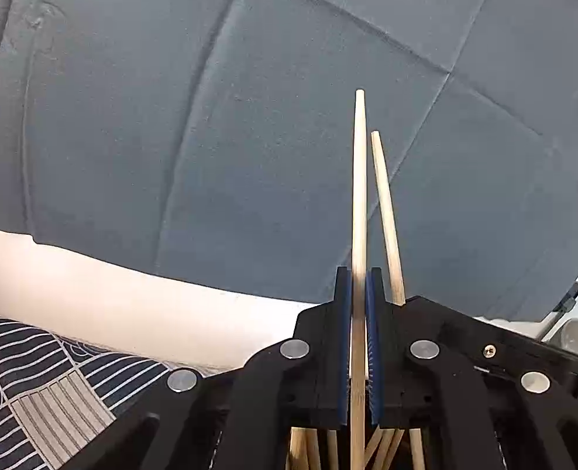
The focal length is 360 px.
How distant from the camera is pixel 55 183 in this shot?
0.29 m

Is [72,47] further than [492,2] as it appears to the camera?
No

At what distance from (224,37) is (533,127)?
0.36m

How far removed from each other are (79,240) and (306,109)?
0.865ft

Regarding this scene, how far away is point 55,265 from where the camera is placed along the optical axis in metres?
0.33

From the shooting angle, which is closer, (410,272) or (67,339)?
(67,339)

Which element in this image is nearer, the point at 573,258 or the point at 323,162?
the point at 323,162

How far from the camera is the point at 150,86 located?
0.26m

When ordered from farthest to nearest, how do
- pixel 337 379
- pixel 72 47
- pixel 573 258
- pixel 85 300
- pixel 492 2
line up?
1. pixel 573 258
2. pixel 85 300
3. pixel 492 2
4. pixel 72 47
5. pixel 337 379

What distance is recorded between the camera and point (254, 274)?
396 millimetres

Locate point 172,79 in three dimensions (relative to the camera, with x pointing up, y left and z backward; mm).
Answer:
(118, 97, -257)

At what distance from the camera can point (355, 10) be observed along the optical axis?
0.807ft

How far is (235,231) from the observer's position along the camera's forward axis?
356 millimetres

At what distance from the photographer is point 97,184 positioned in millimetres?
300

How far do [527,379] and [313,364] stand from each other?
4.7 cm

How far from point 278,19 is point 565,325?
0.48 meters

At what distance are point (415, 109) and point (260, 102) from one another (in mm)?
145

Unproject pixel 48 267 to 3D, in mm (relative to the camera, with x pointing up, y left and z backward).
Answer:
(-42, 258, -322)

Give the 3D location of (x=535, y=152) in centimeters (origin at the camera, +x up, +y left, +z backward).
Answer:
(9.8, -30.5, -36.6)

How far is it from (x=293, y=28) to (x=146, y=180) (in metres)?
0.18

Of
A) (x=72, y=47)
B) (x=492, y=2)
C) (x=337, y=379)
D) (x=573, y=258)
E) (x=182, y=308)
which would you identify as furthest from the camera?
(x=573, y=258)

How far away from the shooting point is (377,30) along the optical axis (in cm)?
25.8

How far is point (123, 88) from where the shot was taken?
0.832 feet
